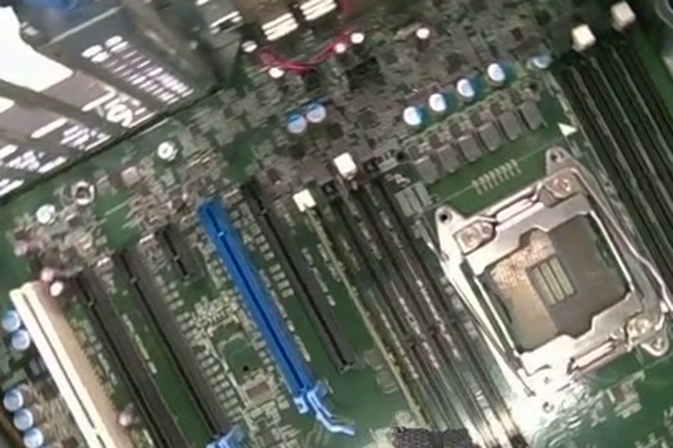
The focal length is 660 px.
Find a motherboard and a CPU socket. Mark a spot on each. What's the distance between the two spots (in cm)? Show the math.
Motherboard: at (467, 226), depth ≈ 28.5 cm
CPU socket: at (545, 266), depth ≈ 28.9 cm
Difference in the image plane ≈ 3.9 cm
Depth difference = 28.9 - 28.5 = 0.4 cm
Total distance = sqrt(difference in the image plane^2 + depth difference^2) = sqrt(3.9^2 + 0.4^2) = 3.9 cm
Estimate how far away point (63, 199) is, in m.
0.285
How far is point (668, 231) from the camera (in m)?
0.290
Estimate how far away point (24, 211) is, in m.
0.284
